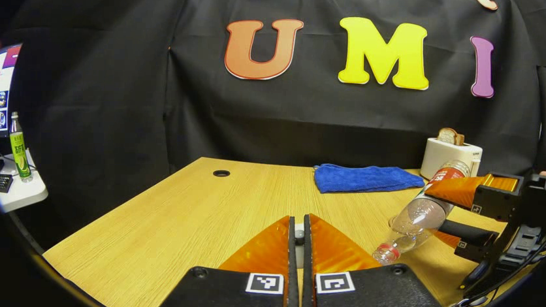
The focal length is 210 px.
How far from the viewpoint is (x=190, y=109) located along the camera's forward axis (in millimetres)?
726

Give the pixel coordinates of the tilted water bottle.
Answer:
(417, 217)

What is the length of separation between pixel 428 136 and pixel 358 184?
1.137 ft

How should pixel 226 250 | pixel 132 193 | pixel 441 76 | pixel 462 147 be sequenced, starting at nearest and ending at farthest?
pixel 226 250 < pixel 462 147 < pixel 441 76 < pixel 132 193

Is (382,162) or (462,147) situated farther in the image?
(382,162)

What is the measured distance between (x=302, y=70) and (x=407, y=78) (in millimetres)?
358

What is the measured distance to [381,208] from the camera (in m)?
0.405

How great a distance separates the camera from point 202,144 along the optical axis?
2.480 feet

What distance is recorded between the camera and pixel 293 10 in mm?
586

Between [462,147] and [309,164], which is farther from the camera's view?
[309,164]

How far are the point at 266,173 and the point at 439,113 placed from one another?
63.0 cm

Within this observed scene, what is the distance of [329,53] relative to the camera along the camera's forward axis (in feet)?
1.930

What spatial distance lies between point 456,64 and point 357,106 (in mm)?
445

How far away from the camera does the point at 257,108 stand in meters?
0.664

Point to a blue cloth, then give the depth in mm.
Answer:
(366, 177), 534 mm

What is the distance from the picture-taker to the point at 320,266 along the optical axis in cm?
8.6

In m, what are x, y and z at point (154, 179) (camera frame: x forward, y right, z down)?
(0.696, -0.458, 0.125)

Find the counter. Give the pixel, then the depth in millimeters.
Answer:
(177, 219), 340 millimeters

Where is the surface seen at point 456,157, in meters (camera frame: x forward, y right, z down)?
(0.400, 0.495, 0.031)

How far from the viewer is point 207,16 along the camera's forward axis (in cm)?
63.2
